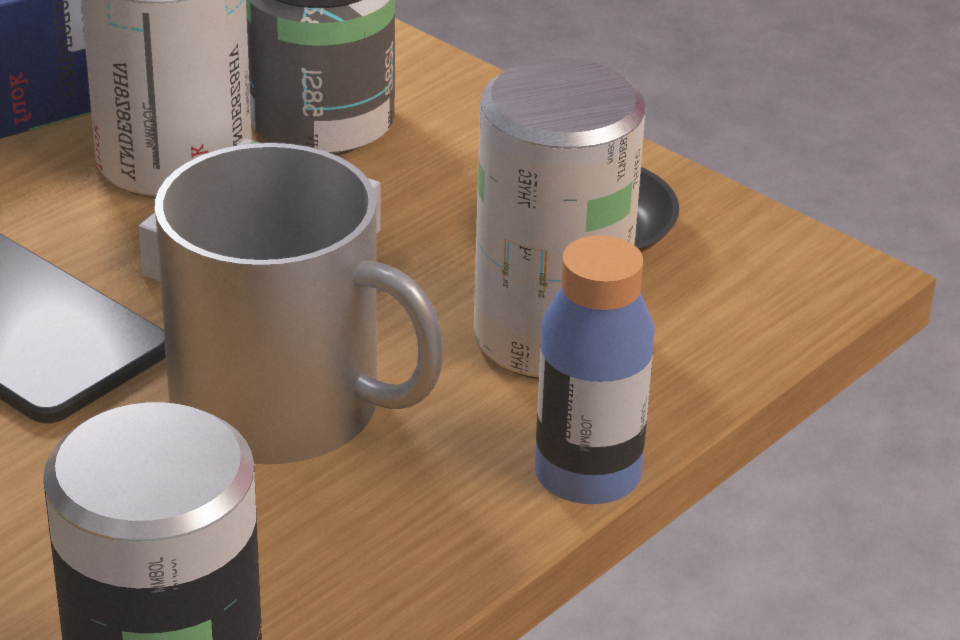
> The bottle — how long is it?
109 mm.
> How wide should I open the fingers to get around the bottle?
42 mm.
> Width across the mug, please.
105 mm.
